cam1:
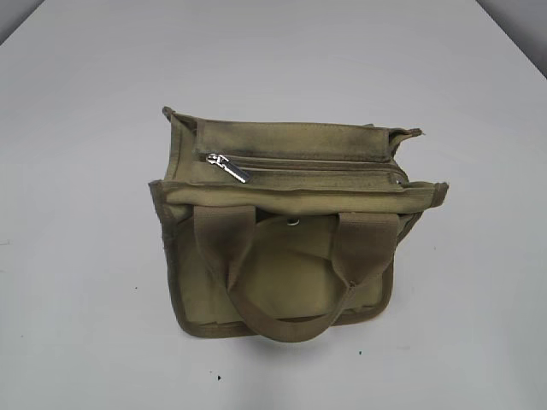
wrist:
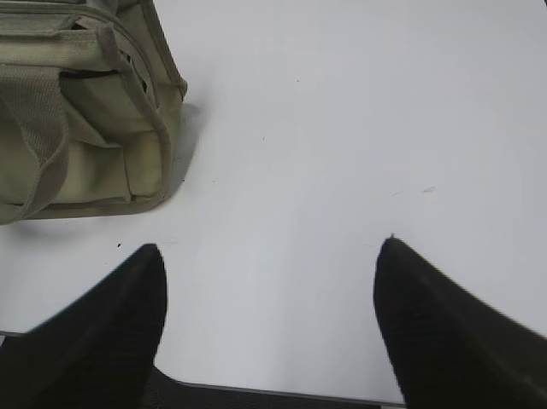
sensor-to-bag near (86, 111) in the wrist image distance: 31.3 cm
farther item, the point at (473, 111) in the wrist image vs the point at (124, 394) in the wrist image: The point at (473, 111) in the wrist image
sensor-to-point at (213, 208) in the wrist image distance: 39.1 cm
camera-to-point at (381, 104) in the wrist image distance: 45.3 cm
